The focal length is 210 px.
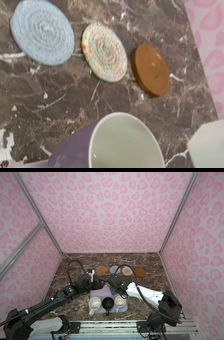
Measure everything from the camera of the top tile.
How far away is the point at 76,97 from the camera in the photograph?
1.109 feet

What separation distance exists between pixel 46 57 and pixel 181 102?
0.349 m

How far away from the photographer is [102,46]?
41.3cm

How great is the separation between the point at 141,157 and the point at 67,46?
212 mm

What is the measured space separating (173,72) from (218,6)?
30.7cm

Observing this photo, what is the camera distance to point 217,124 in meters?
0.138

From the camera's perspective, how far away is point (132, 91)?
1.439ft

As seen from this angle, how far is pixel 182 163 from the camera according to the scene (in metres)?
0.466

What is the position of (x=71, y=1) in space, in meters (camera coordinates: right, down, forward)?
(-0.079, -0.138, 0.410)

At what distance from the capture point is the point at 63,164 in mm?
180

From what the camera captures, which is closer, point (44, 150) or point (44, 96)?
point (44, 150)

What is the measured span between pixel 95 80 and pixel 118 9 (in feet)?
0.627

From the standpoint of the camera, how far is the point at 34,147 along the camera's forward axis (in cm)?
25.7

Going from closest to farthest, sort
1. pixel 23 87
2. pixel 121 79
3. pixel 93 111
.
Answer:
1. pixel 23 87
2. pixel 93 111
3. pixel 121 79

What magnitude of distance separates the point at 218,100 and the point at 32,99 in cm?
61.2

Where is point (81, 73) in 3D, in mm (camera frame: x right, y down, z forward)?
(-54, -15, 363)

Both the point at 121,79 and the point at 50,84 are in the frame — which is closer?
the point at 50,84

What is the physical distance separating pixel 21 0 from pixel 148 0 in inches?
14.14

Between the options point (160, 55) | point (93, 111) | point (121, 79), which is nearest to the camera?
point (93, 111)

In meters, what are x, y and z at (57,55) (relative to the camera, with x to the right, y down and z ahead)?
(-0.086, -0.040, 0.332)

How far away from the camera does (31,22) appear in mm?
321

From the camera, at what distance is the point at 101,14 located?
0.457m

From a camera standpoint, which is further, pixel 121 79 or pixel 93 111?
pixel 121 79
